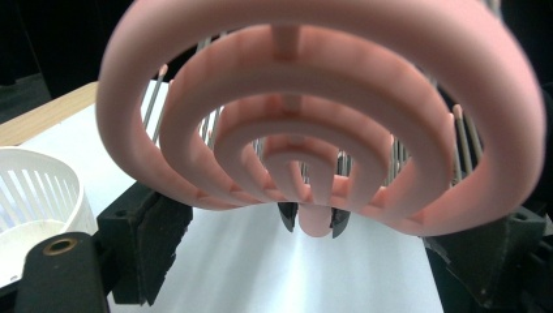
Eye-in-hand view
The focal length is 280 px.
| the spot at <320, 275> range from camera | 26.3 centimetres |
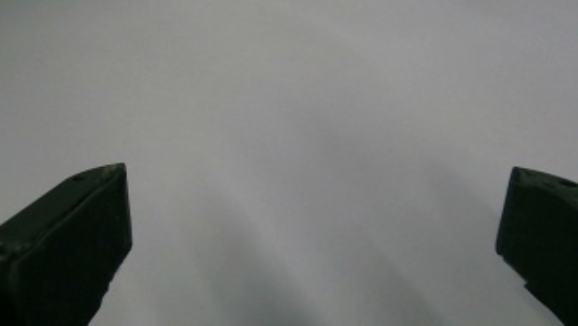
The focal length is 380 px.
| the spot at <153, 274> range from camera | 13.6 centimetres |
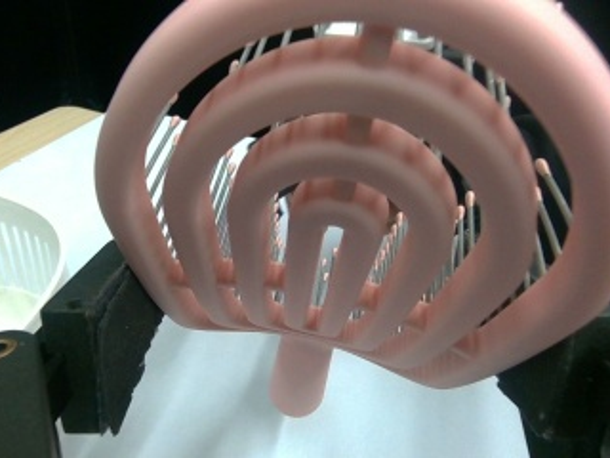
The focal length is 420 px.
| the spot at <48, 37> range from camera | 123.8 centimetres |
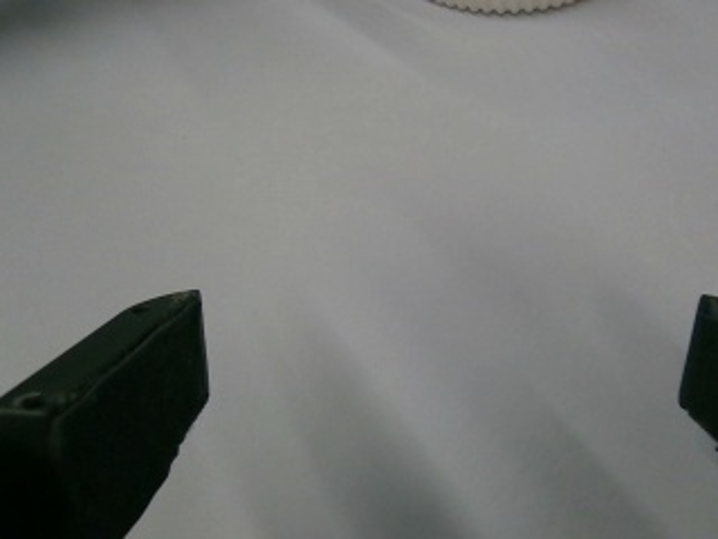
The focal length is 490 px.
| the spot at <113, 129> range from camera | 24.4 centimetres |
